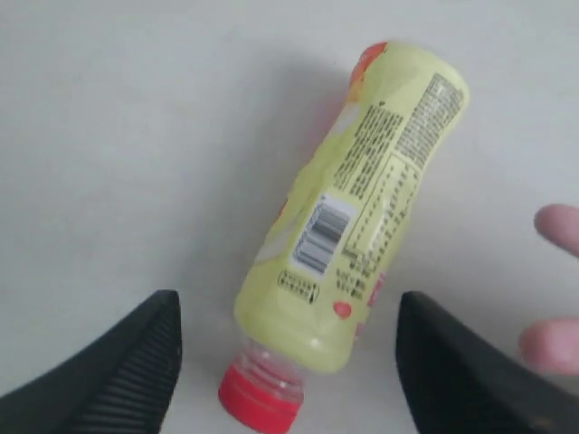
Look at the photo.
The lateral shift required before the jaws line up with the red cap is 0.009 m left.
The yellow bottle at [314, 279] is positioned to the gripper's right.
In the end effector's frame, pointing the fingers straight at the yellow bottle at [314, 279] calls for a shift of 0.012 m right and 0.036 m down.
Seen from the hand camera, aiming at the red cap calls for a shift down.
